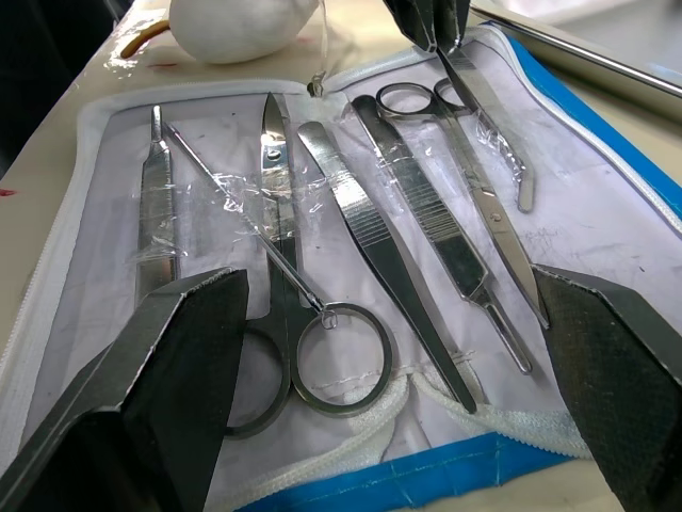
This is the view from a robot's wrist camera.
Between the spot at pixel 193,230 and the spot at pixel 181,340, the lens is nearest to the spot at pixel 181,340.
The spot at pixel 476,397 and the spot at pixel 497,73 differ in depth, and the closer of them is the spot at pixel 476,397.
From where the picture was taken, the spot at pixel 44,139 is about 16 centimeters away.
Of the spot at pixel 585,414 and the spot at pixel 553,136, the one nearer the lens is the spot at pixel 585,414.
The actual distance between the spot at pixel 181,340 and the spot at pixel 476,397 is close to 6 centimeters.
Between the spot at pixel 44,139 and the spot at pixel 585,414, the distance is 20 centimeters.
